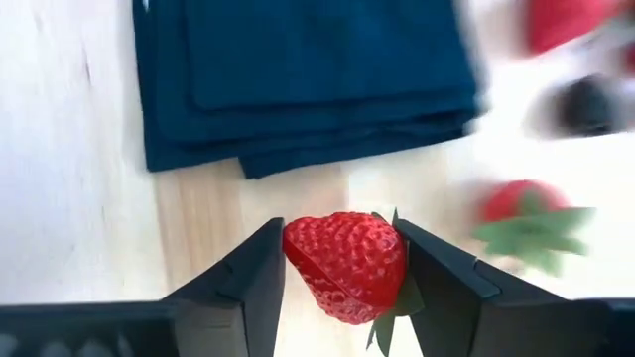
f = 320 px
What's the camera's distance to the folded dark blue cloth at pixel <309, 79>? Roughly is fine. Tell me briefly.
Approximately 5 in.
From this vantage point, how far off is the loose strawberry at pixel <526, 210>? Roughly is fine. Tell me briefly.
I'd estimate 5 in.
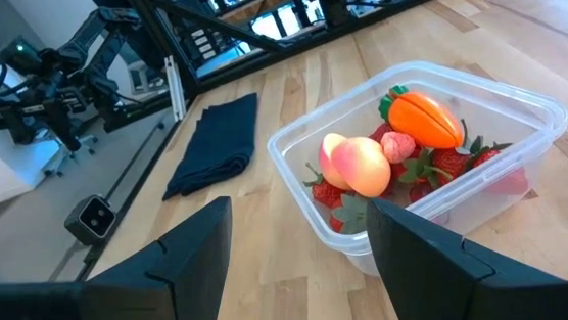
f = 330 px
What's the camera's distance to the orange carrot at pixel <426, 118>? Roughly is fine. Tell me briefly.
Approximately 9 in.
From this vantage point, how far off is pixel <429, 182>? Roughly is fine. Tell me briefly.
I'd estimate 10 in.
